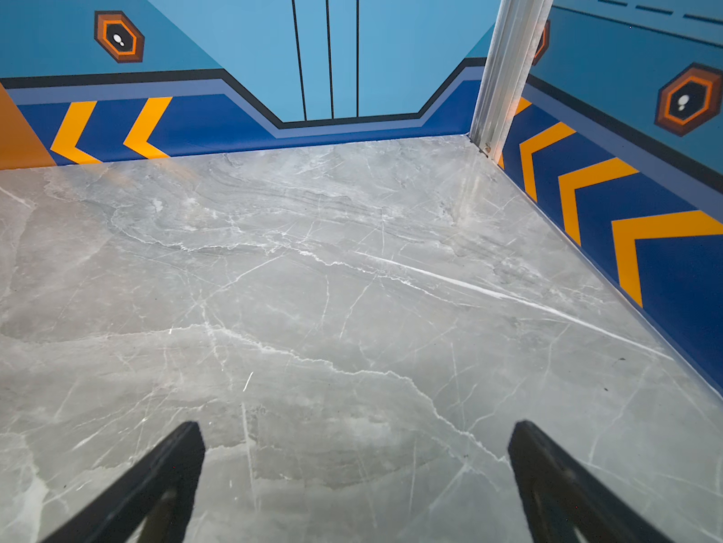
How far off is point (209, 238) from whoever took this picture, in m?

Approximately 0.276m.

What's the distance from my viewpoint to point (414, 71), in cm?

It's 39.9cm away.

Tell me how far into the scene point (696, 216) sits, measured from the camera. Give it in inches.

That's 9.3in.

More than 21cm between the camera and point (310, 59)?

yep

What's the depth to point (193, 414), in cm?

The depth is 17.7cm.

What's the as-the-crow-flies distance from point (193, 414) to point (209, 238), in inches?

Roughly 5.9in in a straight line.

